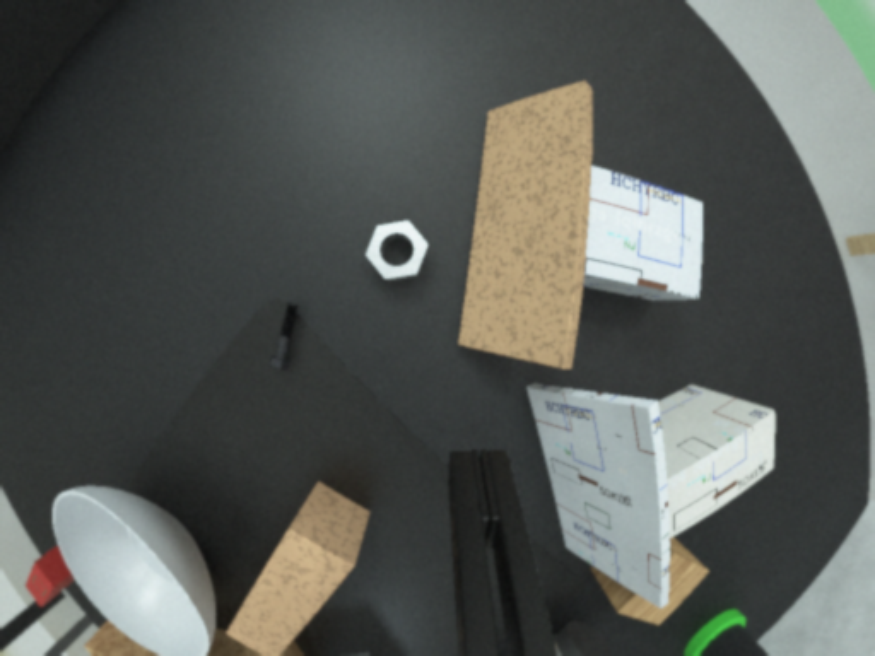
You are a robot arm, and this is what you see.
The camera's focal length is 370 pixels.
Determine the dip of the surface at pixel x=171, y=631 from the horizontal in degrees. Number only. 66
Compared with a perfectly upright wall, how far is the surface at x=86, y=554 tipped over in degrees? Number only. 22
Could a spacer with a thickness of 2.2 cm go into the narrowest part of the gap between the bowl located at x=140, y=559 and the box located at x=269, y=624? no
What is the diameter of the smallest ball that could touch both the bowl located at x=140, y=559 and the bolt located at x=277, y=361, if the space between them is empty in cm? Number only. 15.4
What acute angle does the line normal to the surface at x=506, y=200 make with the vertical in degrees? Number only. 51
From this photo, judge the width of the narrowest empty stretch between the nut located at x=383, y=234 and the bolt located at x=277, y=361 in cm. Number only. 5.4
